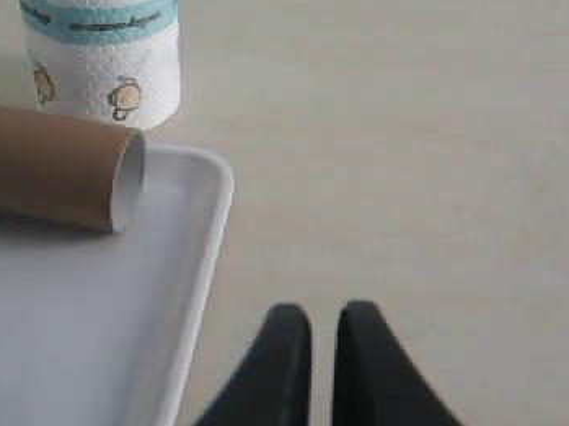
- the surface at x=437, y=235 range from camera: 39.3 cm
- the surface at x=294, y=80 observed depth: 50.8 cm
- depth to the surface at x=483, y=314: 35.4 cm
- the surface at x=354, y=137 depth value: 45.8 cm
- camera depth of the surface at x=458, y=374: 32.9 cm
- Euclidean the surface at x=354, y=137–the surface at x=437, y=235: 9.2 cm
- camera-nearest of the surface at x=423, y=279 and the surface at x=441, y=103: the surface at x=423, y=279
